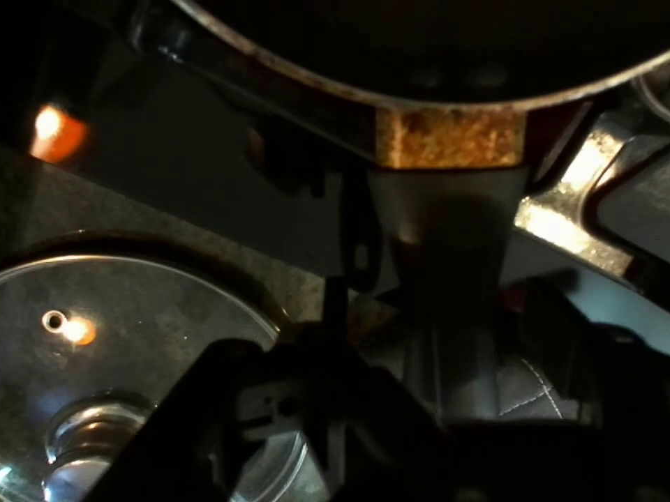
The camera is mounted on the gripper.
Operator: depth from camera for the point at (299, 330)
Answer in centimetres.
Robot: 13 cm
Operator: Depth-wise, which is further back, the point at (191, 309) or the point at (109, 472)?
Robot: the point at (191, 309)
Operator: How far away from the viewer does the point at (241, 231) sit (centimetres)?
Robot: 24 cm
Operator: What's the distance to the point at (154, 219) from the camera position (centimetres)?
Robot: 24 cm
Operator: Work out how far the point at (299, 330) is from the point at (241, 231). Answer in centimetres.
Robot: 12 cm
